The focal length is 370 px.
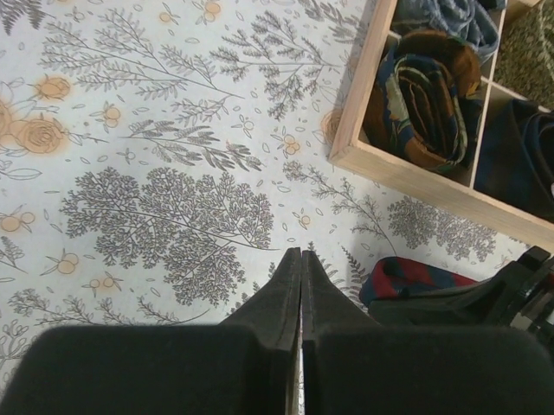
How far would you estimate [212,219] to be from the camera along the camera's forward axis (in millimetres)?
301

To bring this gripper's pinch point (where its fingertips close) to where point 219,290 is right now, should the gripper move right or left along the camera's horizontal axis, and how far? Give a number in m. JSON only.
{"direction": "left", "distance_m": 0.055}

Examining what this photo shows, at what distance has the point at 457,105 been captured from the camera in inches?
11.27

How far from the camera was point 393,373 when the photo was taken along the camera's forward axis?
0.100 ft

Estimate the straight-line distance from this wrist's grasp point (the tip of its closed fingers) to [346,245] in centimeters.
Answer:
17.8

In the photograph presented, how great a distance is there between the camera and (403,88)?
31.1 cm

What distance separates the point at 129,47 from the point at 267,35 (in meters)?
0.118

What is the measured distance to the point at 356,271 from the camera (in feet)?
1.037

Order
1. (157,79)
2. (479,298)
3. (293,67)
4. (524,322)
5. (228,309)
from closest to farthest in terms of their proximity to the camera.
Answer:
1. (524,322)
2. (479,298)
3. (228,309)
4. (157,79)
5. (293,67)

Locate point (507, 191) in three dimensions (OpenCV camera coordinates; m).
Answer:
(0.204, -0.014, 0.311)

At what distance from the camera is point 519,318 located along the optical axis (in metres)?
0.161

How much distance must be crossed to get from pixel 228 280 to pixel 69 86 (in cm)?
19.4

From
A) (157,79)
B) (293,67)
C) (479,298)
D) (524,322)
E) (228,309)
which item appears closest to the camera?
(524,322)

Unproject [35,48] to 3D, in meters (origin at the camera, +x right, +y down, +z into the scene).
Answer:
(-0.183, -0.121, 0.300)

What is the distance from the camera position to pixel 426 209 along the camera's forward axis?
34.1 centimetres

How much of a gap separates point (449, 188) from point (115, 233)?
265 millimetres

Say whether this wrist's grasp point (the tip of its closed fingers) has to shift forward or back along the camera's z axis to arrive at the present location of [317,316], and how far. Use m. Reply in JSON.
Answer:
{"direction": "back", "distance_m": 0.068}

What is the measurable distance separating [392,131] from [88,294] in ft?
0.839

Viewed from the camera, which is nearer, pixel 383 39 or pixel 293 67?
pixel 383 39

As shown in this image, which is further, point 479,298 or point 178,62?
point 178,62

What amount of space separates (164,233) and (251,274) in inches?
2.92

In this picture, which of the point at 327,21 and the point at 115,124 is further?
the point at 327,21

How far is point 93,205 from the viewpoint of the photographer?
0.938 feet

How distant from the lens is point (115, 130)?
29.9 centimetres

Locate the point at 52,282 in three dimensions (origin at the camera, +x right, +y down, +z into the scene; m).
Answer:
(-0.156, 0.052, 0.271)

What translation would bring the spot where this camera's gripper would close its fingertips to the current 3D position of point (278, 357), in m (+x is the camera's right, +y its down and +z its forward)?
(-0.011, -0.003, -0.105)

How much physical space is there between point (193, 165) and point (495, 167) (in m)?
0.264
